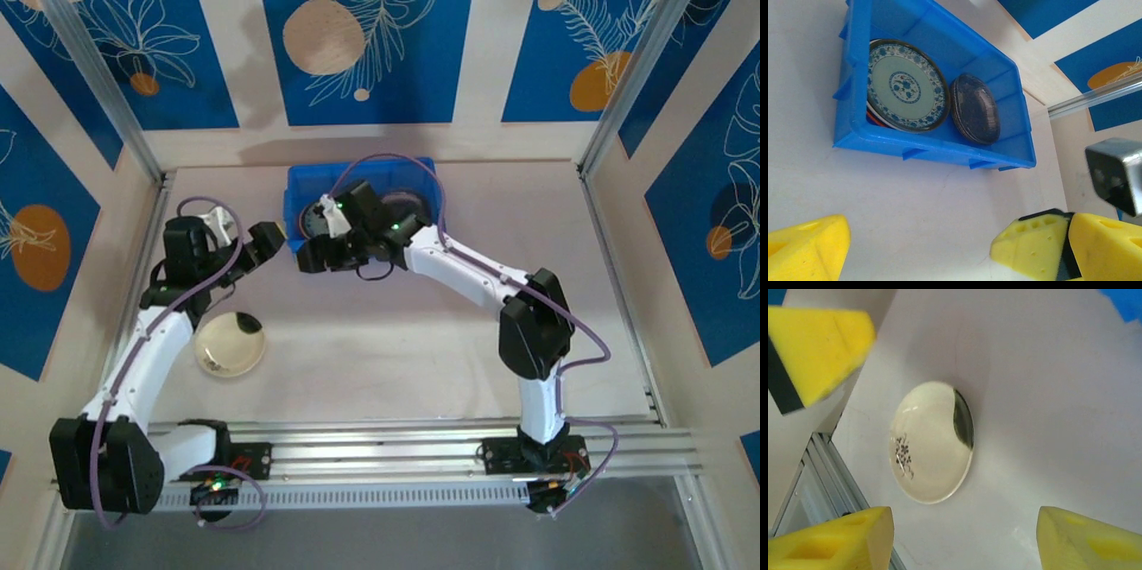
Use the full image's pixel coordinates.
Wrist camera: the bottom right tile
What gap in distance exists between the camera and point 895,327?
45.1cm

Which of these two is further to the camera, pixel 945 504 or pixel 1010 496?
pixel 945 504

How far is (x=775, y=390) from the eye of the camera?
6.25 inches

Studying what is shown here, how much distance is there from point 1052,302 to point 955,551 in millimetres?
291

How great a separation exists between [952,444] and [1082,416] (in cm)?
15.2

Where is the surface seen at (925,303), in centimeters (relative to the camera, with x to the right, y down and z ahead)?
(-4.4, -18.4, 40.9)

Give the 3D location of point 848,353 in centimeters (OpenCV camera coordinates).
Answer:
(-5.6, -4.0, 14.8)

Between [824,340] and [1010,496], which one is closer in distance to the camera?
[824,340]

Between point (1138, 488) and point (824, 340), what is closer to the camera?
point (824, 340)

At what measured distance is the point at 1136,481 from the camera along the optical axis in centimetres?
22.0

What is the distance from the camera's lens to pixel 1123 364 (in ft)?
0.77

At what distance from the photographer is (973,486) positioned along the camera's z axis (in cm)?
32.1

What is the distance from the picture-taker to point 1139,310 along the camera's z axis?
0.19 meters

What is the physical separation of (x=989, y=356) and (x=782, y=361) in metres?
0.22

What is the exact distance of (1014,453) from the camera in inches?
11.51

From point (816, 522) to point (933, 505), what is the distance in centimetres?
31.7

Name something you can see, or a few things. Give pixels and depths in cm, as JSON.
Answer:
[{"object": "plate", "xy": [931, 442], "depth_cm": 36.9}]

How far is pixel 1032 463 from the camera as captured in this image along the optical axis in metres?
0.28
